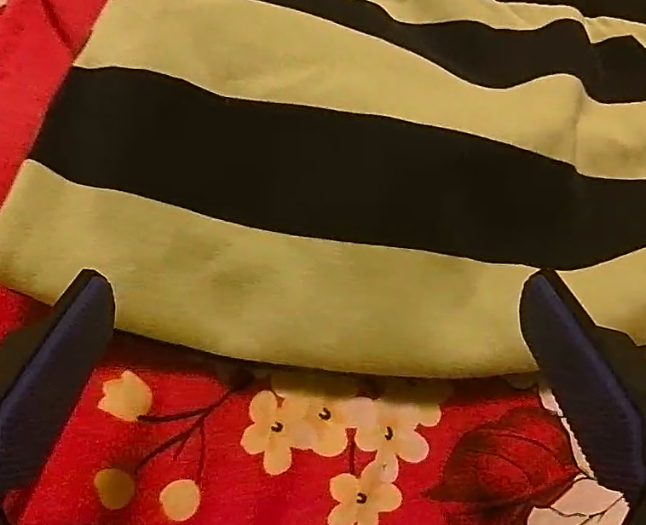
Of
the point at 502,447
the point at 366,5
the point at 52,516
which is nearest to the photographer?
the point at 52,516

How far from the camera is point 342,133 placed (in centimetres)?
16.0

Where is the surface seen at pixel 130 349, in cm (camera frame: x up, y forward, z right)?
(-3.0, 16.1, -6.1)

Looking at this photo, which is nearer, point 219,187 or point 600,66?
point 219,187

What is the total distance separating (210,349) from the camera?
152 mm

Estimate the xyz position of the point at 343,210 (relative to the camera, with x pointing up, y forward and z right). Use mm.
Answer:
(15, 156, 6)

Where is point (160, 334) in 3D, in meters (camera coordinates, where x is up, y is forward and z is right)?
(-0.022, 0.148, -0.047)

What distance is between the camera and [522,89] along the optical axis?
0.19 meters

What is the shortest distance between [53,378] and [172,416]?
0.07 m

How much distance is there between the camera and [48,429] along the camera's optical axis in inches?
3.32

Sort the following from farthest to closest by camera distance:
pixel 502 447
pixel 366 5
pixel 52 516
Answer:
pixel 366 5 > pixel 502 447 > pixel 52 516

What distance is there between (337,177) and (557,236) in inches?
3.23

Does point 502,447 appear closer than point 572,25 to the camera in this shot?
Yes

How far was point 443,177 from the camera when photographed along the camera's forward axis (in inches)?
6.37

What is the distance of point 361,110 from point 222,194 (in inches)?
2.05

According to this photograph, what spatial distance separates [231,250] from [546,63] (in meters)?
0.15

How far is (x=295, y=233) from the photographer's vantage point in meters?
0.15

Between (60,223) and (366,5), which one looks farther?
(366,5)

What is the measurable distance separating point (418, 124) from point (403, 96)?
12 millimetres

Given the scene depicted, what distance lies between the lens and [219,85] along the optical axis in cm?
15.9

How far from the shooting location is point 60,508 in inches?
5.32

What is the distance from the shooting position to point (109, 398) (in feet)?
0.50

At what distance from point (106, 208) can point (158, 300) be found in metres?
0.03
